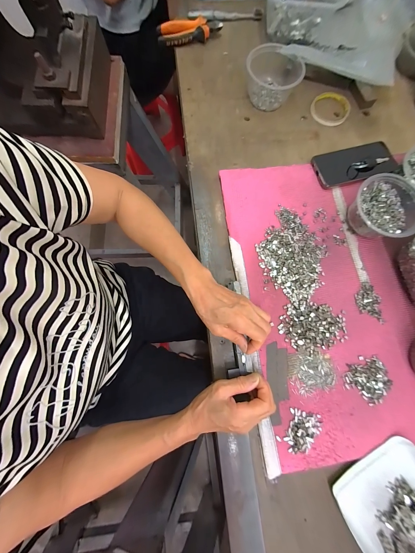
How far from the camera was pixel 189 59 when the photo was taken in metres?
0.47

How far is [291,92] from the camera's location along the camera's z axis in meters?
0.46

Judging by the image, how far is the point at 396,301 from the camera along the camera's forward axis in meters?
0.37

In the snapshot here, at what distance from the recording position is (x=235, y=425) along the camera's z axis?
266mm

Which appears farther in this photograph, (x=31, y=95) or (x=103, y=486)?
(x=31, y=95)

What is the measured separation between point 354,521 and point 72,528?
99.3 cm

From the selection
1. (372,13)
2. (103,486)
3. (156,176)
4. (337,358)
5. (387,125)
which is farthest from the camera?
(156,176)

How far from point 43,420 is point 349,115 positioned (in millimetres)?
747

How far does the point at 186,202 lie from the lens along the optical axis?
1.12 metres

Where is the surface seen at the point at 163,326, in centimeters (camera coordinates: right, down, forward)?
(-12.6, 14.2, 59.3)

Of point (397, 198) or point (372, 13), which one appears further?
point (372, 13)

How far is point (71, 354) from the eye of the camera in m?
0.26

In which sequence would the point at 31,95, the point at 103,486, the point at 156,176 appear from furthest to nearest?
the point at 156,176
the point at 31,95
the point at 103,486

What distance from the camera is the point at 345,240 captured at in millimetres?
390

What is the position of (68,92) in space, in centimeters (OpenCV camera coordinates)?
(-25.9, -34.3, 38.5)

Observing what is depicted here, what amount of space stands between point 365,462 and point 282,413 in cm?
14.2

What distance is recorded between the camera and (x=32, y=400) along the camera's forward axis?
215 millimetres

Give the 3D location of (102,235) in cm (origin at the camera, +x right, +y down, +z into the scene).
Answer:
(-55.3, -21.3, 108.3)

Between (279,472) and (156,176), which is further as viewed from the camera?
(156,176)

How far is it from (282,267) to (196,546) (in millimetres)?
863

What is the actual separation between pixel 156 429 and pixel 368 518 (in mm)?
337

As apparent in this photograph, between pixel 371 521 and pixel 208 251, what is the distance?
477 mm

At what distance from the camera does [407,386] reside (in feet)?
1.10
